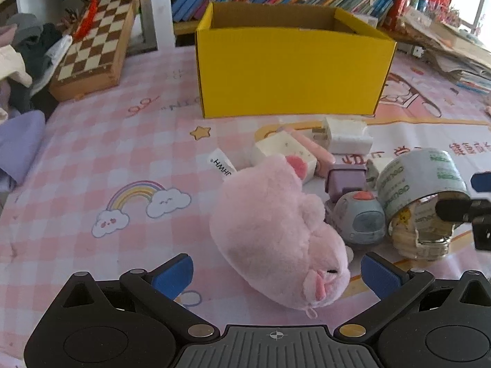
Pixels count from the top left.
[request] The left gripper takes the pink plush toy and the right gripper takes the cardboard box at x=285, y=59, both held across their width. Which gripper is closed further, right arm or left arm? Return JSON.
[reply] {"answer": "left arm"}
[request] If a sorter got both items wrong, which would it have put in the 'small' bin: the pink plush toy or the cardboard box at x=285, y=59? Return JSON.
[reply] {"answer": "the cardboard box"}
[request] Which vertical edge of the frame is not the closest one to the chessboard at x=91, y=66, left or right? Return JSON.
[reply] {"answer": "right"}
